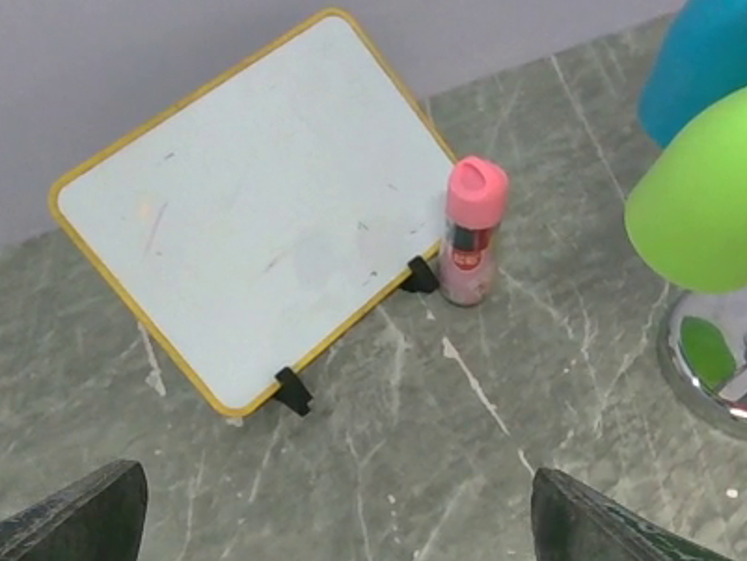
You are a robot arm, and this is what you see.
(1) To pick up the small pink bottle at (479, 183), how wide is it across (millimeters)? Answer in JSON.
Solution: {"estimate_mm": 35}
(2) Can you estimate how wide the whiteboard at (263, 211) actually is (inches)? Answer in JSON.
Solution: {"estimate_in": 8.2}
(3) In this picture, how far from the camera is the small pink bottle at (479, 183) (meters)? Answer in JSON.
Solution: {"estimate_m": 0.501}
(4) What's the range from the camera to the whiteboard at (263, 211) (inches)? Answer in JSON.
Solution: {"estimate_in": 22.0}
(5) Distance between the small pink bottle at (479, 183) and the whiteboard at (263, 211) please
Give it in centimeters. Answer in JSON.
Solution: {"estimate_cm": 16.6}
